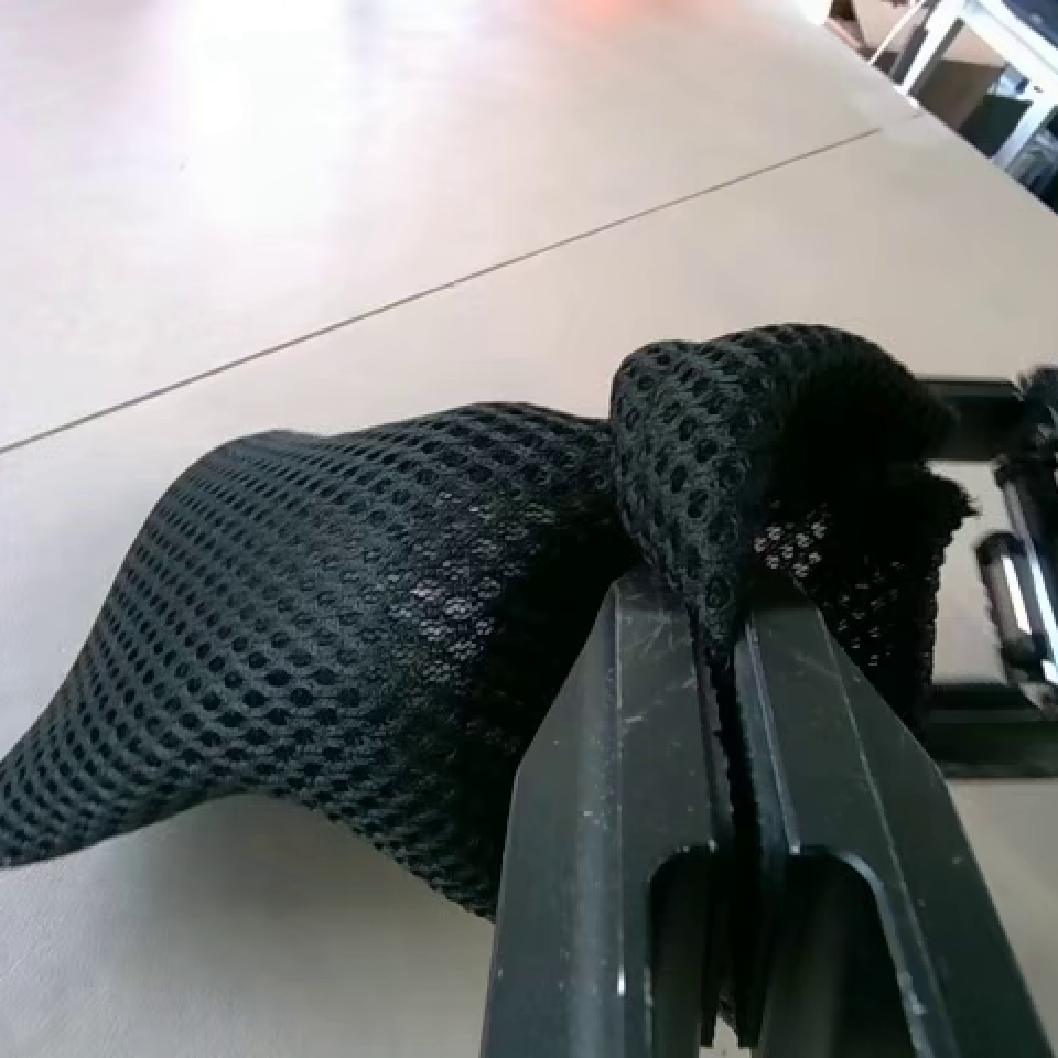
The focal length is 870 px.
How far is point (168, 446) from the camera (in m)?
0.19
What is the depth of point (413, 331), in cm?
23.9
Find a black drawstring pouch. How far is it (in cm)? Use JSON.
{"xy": [378, 598], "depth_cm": 9.0}
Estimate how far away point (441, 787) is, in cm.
9.0
